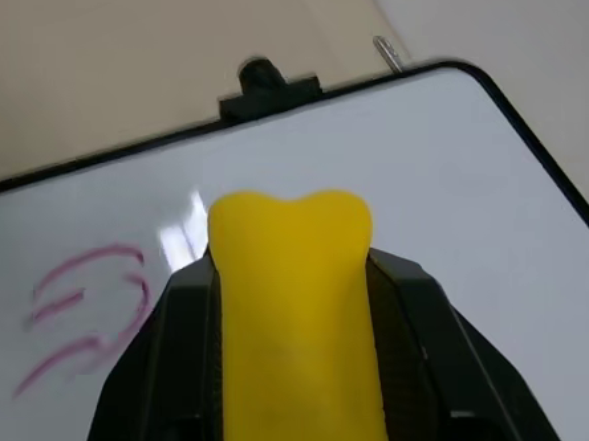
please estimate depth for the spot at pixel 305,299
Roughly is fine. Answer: 4in.
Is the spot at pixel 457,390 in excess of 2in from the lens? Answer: Yep.
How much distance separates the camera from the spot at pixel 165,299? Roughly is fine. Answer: 3in.
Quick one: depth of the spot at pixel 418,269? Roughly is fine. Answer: 4in.
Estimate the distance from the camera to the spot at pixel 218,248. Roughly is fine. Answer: 4in.
